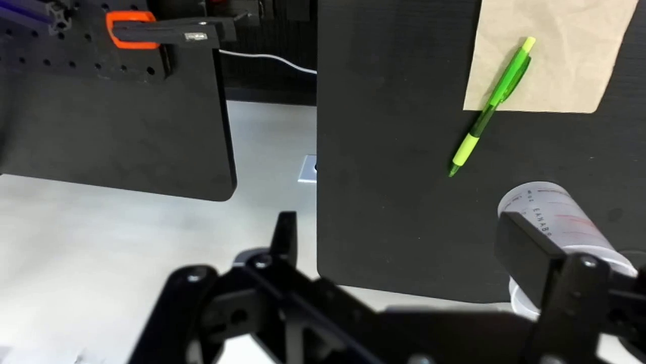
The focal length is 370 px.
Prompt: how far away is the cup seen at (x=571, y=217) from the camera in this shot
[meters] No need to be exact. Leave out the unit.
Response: 0.30

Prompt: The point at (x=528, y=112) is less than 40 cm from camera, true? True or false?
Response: true

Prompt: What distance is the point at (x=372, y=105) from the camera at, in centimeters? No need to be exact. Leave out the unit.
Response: 33

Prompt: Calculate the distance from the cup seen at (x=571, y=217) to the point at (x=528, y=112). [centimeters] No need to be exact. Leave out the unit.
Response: 9

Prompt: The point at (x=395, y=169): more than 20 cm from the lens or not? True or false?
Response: true

